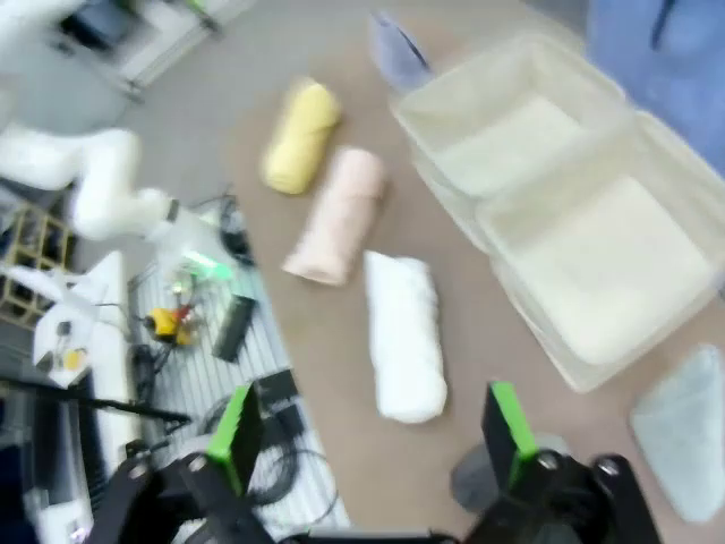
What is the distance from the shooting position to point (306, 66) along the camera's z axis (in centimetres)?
243.0

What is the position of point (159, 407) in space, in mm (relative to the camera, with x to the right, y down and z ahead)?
(-501, 307, 894)

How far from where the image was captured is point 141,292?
1.061 meters

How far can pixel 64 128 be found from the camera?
323.8 cm

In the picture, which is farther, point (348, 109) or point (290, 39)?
point (290, 39)

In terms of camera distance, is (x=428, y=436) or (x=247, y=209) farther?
(x=247, y=209)

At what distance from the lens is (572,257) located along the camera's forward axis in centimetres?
52.0

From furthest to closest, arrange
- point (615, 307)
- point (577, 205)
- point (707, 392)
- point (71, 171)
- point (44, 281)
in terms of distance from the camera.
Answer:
1. point (44, 281)
2. point (71, 171)
3. point (577, 205)
4. point (615, 307)
5. point (707, 392)

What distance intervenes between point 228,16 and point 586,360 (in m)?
4.436

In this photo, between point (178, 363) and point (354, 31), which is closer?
point (178, 363)

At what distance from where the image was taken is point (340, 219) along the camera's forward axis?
0.611 m

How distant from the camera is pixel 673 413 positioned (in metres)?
0.296

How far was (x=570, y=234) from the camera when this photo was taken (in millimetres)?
532

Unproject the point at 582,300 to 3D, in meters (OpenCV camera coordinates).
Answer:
(0.290, 0.025, 0.494)

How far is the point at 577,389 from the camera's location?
1.499 ft

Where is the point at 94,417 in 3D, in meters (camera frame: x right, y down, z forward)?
(-0.697, 0.351, 0.867)

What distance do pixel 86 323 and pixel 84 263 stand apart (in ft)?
7.129

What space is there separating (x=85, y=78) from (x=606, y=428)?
458.8 centimetres

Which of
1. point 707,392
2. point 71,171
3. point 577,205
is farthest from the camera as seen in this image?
point 71,171

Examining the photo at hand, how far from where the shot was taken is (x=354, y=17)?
2.461 metres

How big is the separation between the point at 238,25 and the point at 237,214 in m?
3.258

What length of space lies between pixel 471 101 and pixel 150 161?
2943mm

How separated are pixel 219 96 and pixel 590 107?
9.404 feet
